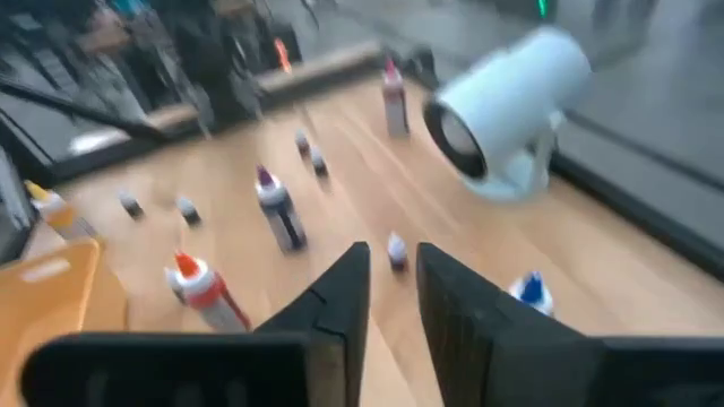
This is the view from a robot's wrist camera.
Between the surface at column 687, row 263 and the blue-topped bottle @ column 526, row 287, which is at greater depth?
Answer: The surface at column 687, row 263
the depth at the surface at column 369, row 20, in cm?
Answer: 407.0 cm
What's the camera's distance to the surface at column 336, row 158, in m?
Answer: 0.583 m
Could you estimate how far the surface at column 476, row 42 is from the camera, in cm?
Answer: 325.3 cm
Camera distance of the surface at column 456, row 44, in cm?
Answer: 328.3 cm
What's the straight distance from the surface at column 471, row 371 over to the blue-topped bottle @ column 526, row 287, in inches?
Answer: 7.6 in
